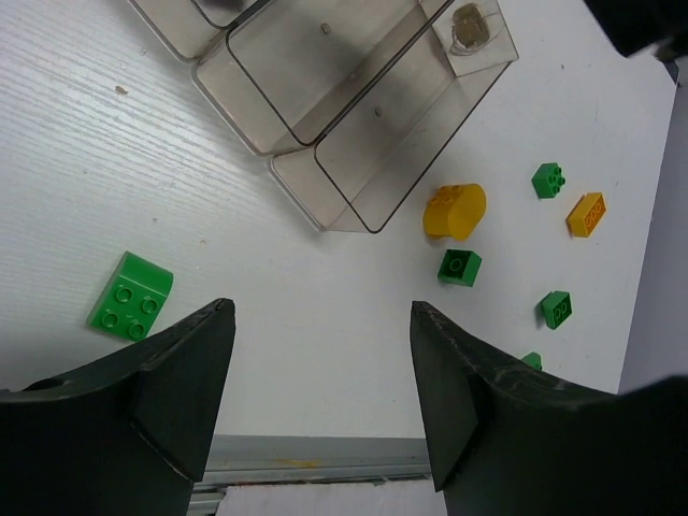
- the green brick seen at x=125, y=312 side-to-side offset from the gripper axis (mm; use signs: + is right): -119
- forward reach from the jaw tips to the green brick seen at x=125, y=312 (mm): 51
